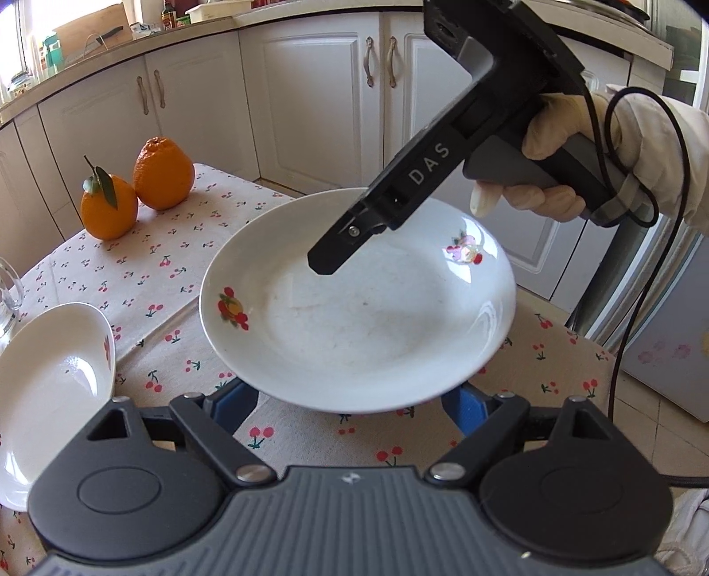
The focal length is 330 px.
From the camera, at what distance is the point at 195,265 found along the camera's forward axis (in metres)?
0.284

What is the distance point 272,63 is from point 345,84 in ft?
1.111

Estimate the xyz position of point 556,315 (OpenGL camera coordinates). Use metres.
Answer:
(0.580, -0.050, -0.805)

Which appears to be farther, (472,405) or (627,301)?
(627,301)

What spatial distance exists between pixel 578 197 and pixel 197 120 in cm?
122.4

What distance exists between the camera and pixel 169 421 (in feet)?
0.265

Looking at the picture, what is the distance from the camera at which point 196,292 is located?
26.0 centimetres

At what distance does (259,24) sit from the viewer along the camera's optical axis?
2.631ft

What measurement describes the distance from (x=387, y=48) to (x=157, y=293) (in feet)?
2.545

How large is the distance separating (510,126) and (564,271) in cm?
76.9

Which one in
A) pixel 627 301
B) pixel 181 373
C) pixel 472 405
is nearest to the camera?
pixel 472 405

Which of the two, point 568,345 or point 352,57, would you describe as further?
point 352,57

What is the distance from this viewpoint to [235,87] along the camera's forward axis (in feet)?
3.341

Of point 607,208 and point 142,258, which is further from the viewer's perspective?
point 142,258

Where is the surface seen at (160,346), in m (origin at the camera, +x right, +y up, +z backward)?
(-0.146, -0.037, -0.220)

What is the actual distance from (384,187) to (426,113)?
2.477 ft

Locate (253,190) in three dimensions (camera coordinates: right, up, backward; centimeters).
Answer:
(-12.0, 13.2, -37.8)

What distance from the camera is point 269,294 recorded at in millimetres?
197

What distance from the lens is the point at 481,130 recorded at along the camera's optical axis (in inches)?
4.50

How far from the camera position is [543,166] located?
0.497 ft

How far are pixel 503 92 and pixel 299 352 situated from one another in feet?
0.521

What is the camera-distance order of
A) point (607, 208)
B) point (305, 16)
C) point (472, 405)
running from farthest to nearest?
point (305, 16) → point (607, 208) → point (472, 405)

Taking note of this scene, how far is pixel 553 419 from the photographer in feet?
0.262
